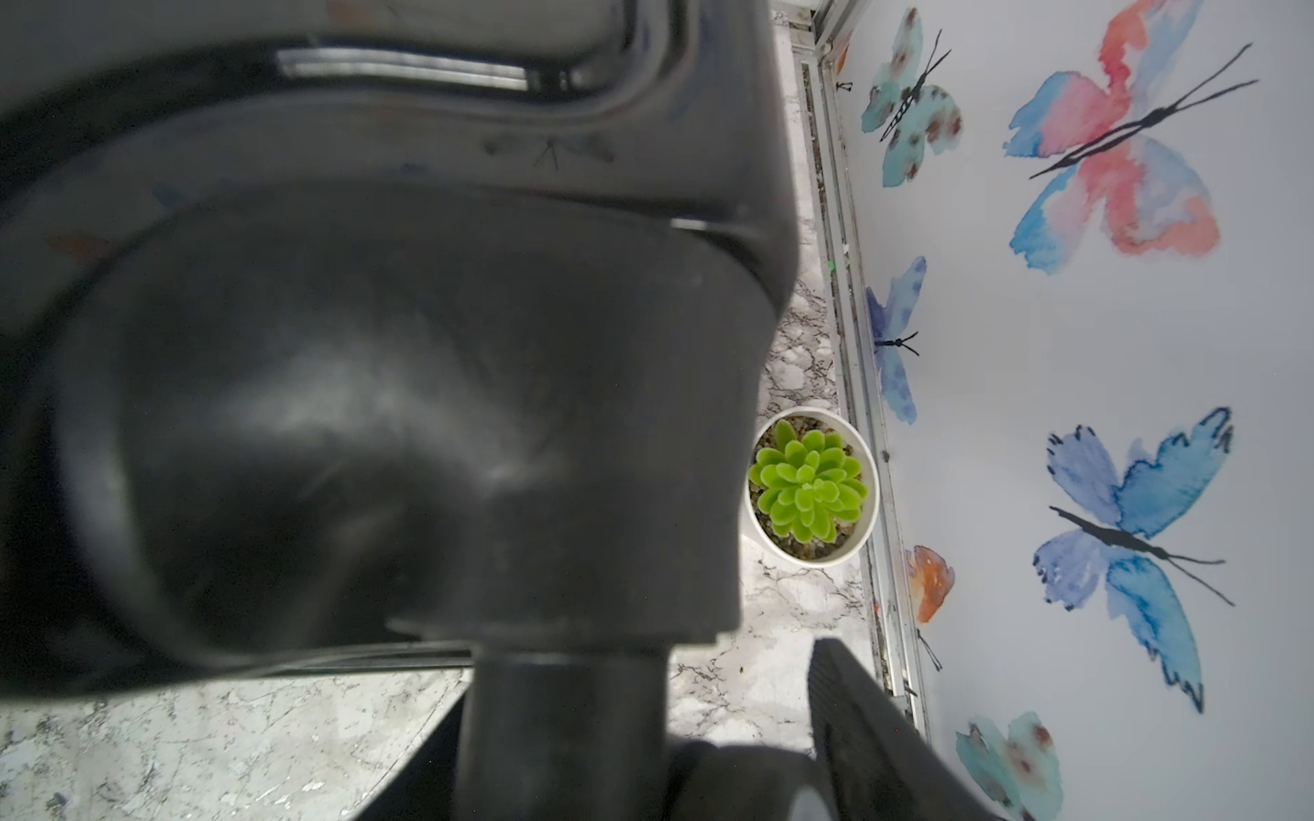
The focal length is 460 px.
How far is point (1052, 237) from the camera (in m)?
0.303
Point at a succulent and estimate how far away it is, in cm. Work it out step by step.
Position in the image: (814, 494)
Endpoints: (793, 536), (822, 433)
Apparent size = √((822 − 793)² + (536 − 433)²) = 107 px
Actual size ≈ 5.7 cm
Distance from the camera = focal length × actual size / apparent size = 460 × 5.7 / 107 = 24.5 cm
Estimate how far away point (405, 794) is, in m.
0.061
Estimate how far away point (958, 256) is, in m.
0.374
